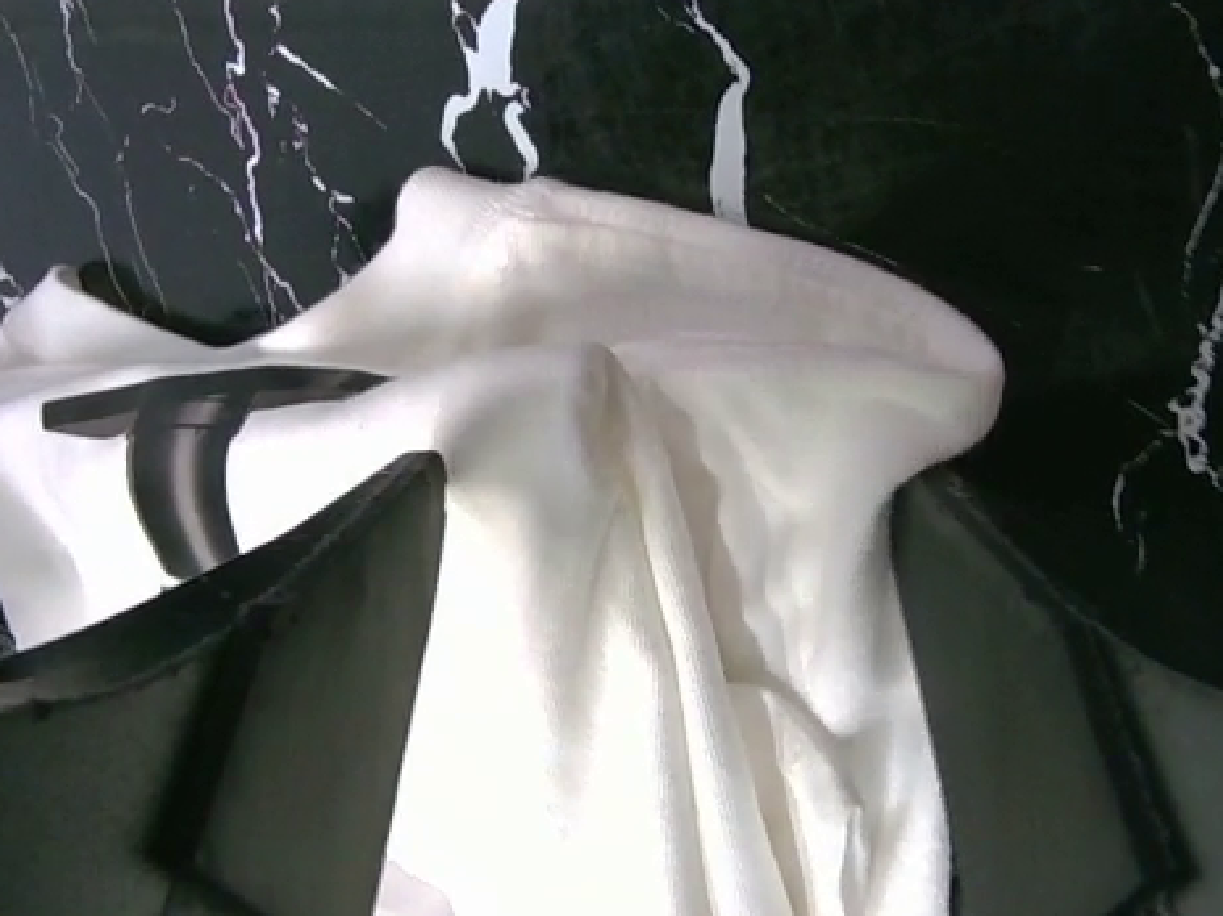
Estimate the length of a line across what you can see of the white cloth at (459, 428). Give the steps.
Actual size ≈ 12.7 cm
Endpoints: (415, 875), (484, 183)
Size in the image = √((484 − 415)² + (875 − 183)²) = 695 px
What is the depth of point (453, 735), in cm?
17.1
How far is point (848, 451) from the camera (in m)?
0.138
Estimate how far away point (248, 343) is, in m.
0.214
